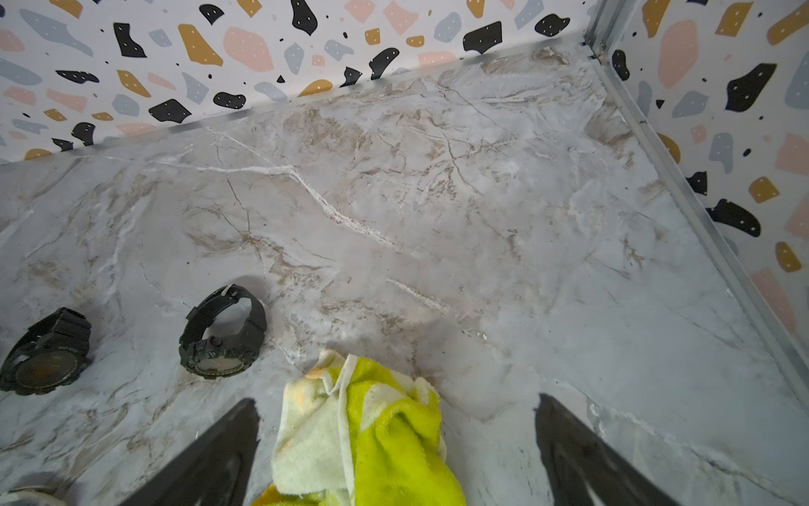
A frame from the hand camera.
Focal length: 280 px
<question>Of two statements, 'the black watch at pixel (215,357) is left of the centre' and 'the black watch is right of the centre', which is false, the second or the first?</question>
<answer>the second</answer>
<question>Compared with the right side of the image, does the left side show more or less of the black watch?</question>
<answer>more</answer>
